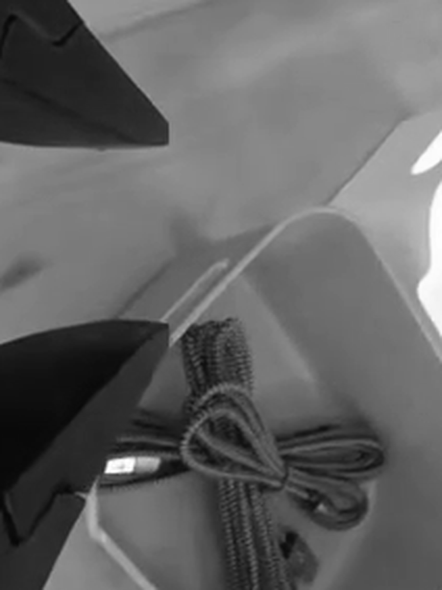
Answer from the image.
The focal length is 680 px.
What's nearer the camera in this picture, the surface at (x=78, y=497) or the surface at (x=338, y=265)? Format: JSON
{"value": "surface at (x=78, y=497)"}
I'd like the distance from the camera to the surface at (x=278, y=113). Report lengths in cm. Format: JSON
{"value_cm": 33.8}
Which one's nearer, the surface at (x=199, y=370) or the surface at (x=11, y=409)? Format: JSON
{"value": "surface at (x=11, y=409)"}
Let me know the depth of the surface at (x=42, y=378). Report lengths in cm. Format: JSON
{"value_cm": 8.6}
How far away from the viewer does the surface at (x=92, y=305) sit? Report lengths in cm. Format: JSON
{"value_cm": 28.4}
